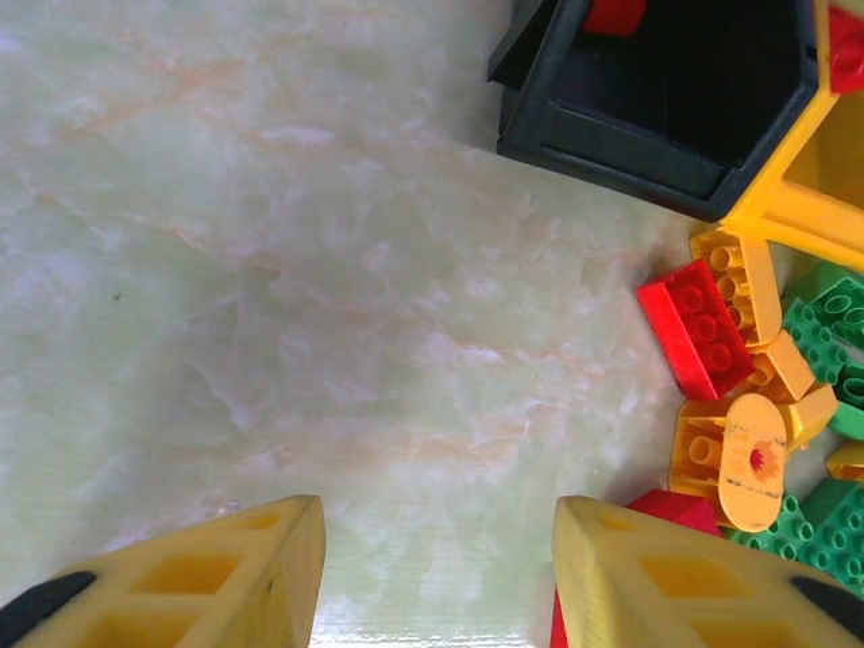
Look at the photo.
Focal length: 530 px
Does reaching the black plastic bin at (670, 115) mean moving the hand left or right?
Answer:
right
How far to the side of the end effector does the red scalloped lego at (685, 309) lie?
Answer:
12.0 cm to the right
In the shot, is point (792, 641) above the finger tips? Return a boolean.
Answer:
false
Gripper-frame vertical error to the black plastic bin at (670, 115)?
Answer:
3.1 cm up
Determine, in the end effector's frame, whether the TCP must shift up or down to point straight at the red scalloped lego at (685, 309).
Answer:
down
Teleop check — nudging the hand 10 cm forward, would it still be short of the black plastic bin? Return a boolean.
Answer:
true
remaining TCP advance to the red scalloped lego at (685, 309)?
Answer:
16.4 cm
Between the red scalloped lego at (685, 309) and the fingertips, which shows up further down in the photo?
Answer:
the fingertips
